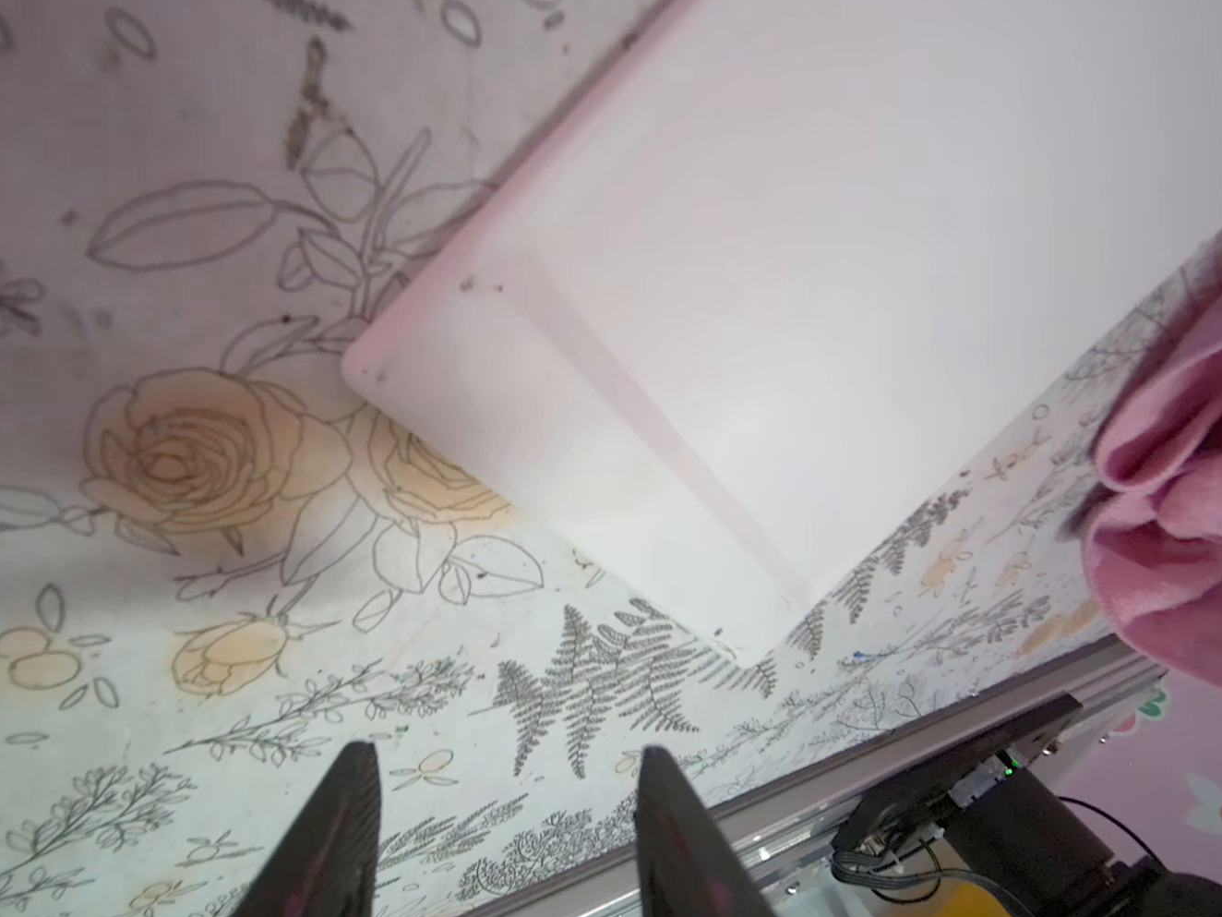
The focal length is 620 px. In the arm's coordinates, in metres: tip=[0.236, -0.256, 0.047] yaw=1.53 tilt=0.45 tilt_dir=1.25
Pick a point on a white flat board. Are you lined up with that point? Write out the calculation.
White flat board: pixel (857, 227)
Where the gripper would land: (449, 591)
Gap right in the image ~ 0.082 m
Gap up in the image ~ 0.058 m
Image right, in the arm's axes = (cos(yaw), sin(yaw)) = (cos(1.53), sin(1.53)) = (0.041, 0.999)
Image up, in the arm's axes = (-sin(yaw), cos(yaw)) = (-0.999, 0.041)
Move = gap right * image right + gap up * image up = 0.082 * (0.041, 0.999) + 0.058 * (-0.999, 0.041) = (-0.055, 0.084) m
Target = tip + move = (0.236, -0.256) + (-0.055, 0.084) = (0.181, -0.172) m
Length of the move = sqrt((-0.055)**2 + 0.084**2) = 0.100 m
Lined up (within 0.02 m)? 0.100 >= 0.02, so no
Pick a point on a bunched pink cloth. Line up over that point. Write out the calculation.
Bunched pink cloth: pixel (1212, 439)
Where the gripper would land: (449, 591)
Gap right in the image ~ 0.272 m
Gap up in the image ~ -0.032 m (measured in the arm's xy plane; from this camera angle, the point appears above the landing spot)
Image right, in the arm's axes = (cos(yaw), sin(yaw)) = (cos(1.53), sin(1.53)) = (0.041, 0.999)
Image up, in the arm's axes = (-sin(yaw), cos(yaw)) = (-0.999, 0.041)
Move = gap right * image right + gap up * image up = 0.272 * (0.041, 0.999) + (-0.032) * (-0.999, 0.041) = (0.043, 0.270) m
Target = tip + move = (0.236, -0.256) + (0.043, 0.270) = (0.279, 0.014) m
Length of the move = sqrt(0.043**2 + 0.270**2) = 0.273 m
Lined up to begin with (within 0.02 m)? 0.273 >= 0.02, so no
